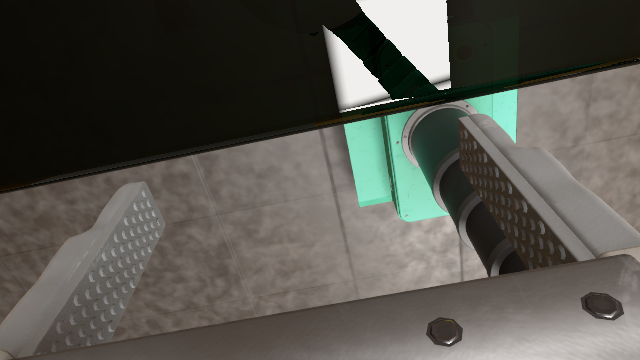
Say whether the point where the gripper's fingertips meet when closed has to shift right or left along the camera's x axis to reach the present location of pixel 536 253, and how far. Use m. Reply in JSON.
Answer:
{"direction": "right", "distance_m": 0.056}

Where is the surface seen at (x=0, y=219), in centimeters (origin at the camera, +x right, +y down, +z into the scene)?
(-106.1, 13.1, 140.6)

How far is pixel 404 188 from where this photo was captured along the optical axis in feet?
3.656

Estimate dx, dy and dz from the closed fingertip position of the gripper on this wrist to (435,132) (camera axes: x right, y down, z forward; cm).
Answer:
(25.5, -10.0, 76.0)

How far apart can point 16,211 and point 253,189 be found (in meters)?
0.785

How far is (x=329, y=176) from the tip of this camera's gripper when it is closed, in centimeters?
121.2

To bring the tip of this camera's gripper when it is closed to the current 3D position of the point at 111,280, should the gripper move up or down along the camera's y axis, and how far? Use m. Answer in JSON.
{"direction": "down", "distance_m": 0.031}

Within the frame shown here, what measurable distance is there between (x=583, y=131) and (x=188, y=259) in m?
1.374

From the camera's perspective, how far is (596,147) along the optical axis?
52.81 inches

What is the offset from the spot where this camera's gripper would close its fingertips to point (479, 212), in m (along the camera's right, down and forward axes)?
(0.268, 0.056, 0.542)

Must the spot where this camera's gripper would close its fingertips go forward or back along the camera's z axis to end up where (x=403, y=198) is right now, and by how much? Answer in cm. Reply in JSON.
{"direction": "forward", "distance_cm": 97.7}

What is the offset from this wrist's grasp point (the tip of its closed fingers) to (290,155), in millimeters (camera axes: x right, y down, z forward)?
(-86, -74, 1169)

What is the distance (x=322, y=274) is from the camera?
1572 mm

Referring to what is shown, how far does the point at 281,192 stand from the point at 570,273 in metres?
1.337

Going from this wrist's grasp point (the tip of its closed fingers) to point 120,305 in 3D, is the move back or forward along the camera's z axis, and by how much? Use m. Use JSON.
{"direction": "back", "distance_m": 0.030}

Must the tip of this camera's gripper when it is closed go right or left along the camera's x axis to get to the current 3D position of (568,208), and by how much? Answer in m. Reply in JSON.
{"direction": "right", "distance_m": 0.060}

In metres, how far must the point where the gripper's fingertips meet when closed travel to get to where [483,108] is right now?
0.958

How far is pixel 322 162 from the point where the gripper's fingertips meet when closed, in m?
1.186

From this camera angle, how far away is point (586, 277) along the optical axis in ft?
0.198

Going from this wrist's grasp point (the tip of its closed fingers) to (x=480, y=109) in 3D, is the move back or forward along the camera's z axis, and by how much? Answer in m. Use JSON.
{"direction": "forward", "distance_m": 0.857}
